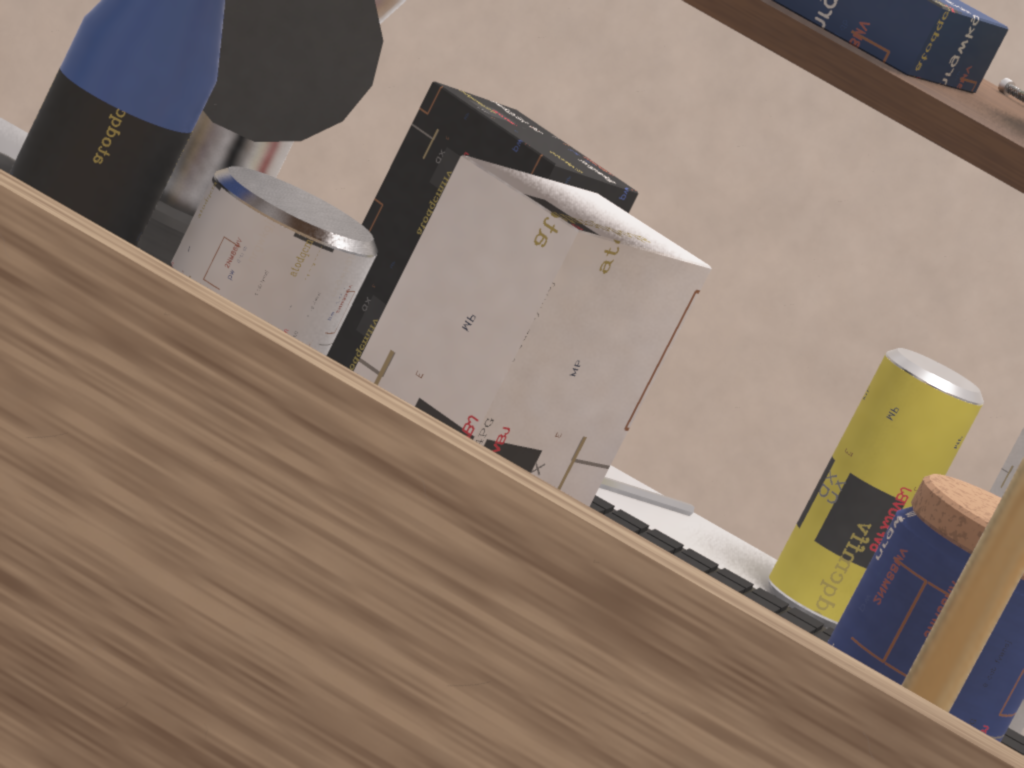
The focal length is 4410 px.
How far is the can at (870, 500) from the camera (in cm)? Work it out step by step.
Physical size ≈ 13.7 cm
Edges: (810, 615), (941, 365)
Size in the image = √((941 - 810)² + (615 - 365)²) = 282 px
Depth = focal length × physical size / size in the image = 4410 × 13.7 / 282 = 214.2 cm
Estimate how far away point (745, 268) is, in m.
4.635
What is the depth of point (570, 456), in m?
1.794
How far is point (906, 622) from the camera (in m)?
1.804
